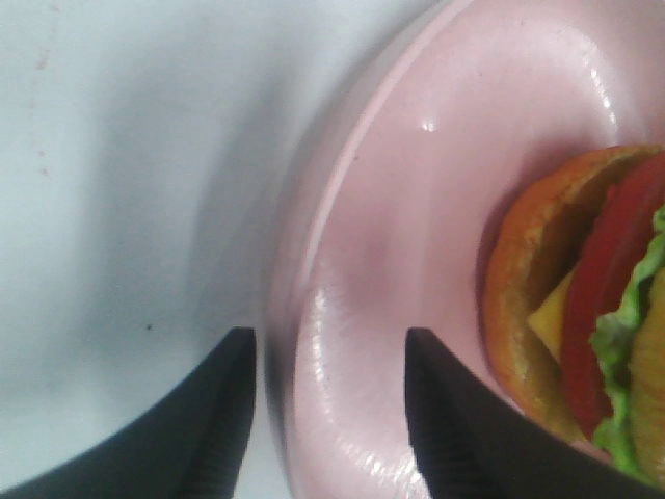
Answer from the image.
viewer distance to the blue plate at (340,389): can't see any blue plate
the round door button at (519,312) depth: not visible
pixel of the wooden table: not in frame
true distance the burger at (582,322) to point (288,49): 108 mm
